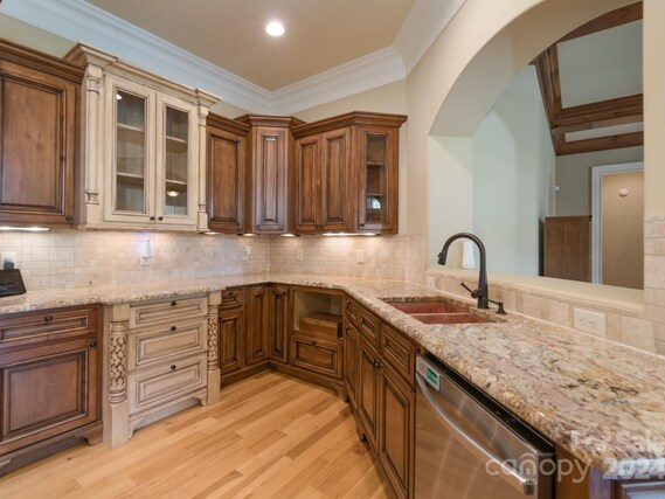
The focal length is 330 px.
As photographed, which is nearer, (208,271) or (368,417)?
(368,417)

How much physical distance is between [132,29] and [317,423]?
339 centimetres

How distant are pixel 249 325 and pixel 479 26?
9.07 ft

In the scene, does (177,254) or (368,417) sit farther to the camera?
(177,254)

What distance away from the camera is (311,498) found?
5.43 ft

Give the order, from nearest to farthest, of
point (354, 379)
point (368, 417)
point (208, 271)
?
point (368, 417) → point (354, 379) → point (208, 271)

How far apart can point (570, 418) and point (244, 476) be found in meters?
1.75

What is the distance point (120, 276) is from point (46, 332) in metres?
0.83

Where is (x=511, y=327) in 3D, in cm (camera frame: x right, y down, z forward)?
(72, 32, 136)

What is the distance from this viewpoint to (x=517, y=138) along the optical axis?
3.18m

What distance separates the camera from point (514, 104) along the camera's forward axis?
3.18 m

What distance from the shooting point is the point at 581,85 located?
3663 millimetres

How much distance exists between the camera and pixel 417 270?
2.77 metres

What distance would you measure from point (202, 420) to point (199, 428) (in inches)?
4.0

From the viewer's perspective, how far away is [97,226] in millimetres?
2122

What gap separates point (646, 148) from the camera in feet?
3.56

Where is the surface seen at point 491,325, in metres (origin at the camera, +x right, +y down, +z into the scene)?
(0.65, 0.31, 1.38)

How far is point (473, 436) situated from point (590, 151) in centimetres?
581

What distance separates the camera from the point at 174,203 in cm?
260

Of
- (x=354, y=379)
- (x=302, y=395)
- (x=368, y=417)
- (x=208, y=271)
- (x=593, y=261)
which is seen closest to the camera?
(x=368, y=417)

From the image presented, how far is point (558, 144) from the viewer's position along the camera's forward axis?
200 inches

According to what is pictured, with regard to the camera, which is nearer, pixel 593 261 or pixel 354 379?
pixel 354 379

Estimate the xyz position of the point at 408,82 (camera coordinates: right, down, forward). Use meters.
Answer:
(0.69, -1.52, 3.01)
